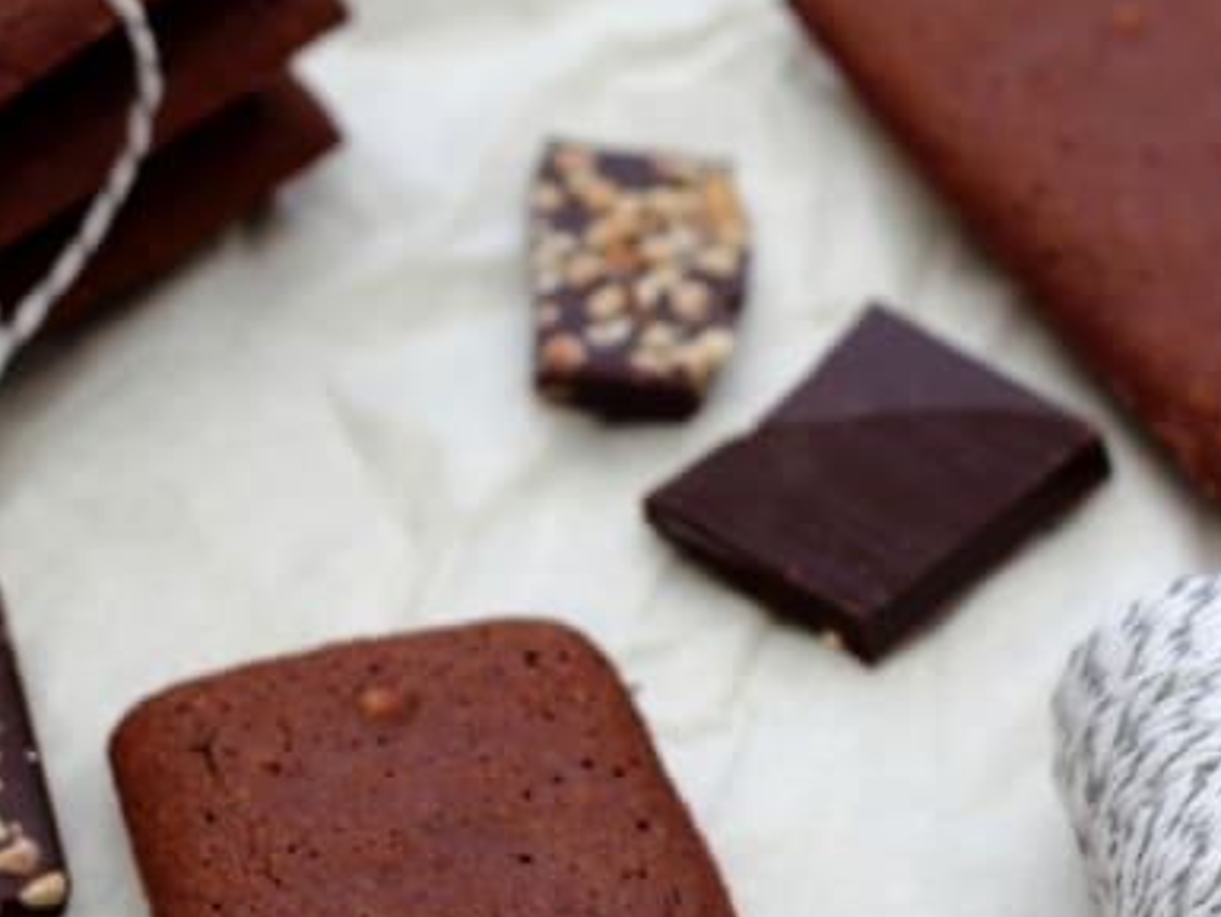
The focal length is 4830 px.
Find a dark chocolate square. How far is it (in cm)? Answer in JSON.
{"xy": [880, 487], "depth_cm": 44.2}
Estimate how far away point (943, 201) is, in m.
0.48
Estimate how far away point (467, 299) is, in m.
0.47
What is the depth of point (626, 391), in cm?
45.4
